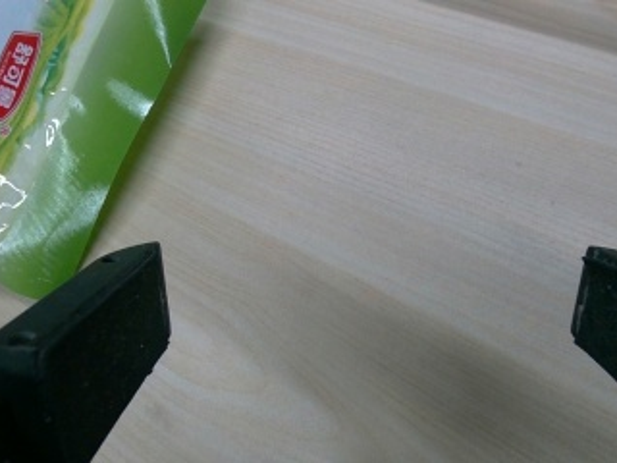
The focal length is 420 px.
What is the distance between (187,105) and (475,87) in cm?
12.8

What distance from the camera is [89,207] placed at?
0.18 metres

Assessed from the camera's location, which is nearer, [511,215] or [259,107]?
[511,215]

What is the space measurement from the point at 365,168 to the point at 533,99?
69 mm

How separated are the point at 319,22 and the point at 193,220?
108 mm

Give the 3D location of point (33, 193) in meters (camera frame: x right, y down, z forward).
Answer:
(-0.114, -0.016, 0.180)

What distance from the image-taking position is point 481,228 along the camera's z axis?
0.14 m

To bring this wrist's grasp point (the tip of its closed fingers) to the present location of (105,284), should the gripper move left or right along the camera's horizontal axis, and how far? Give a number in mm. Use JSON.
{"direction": "left", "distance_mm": 50}

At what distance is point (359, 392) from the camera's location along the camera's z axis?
139 millimetres

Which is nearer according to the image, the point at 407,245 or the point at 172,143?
the point at 407,245

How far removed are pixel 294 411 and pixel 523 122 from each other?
0.13m

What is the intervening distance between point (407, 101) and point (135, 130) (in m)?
0.12

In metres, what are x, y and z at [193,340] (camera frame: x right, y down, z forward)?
(-0.043, 0.041, 0.162)

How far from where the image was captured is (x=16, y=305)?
7.38 inches

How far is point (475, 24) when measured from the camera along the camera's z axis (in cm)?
17.1

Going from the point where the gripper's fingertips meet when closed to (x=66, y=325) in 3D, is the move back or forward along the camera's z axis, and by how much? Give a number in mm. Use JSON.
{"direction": "back", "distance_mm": 50}

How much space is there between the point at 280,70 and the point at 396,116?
2.36 inches

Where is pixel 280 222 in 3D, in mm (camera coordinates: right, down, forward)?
(-11, -3, 167)

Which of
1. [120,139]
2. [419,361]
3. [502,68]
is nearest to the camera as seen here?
[419,361]

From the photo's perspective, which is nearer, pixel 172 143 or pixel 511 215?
pixel 511 215

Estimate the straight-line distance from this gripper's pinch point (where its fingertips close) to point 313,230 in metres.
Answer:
0.05

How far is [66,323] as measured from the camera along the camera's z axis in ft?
0.20

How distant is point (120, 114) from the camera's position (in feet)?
0.60

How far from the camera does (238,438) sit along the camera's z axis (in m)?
0.15

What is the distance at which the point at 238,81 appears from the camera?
196 millimetres

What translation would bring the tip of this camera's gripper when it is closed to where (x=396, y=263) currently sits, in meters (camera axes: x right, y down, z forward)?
(0.016, 0.005, 0.038)

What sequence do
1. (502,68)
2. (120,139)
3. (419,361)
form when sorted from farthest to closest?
1. (120,139)
2. (502,68)
3. (419,361)
